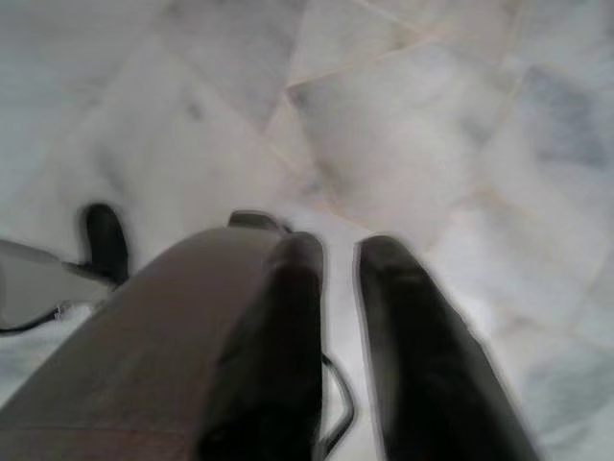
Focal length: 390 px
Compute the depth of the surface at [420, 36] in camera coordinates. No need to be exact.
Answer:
~590 millimetres
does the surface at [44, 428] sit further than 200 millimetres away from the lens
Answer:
Nope
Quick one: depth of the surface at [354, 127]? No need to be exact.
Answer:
~603 millimetres
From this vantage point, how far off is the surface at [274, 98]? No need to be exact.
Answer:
~603 millimetres
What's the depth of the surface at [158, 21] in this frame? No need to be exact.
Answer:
~598 millimetres
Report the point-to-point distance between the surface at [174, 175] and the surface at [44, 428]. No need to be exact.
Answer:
~556 millimetres
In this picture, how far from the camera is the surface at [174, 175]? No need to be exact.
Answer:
~618 millimetres
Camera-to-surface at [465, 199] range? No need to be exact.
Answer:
~610 millimetres
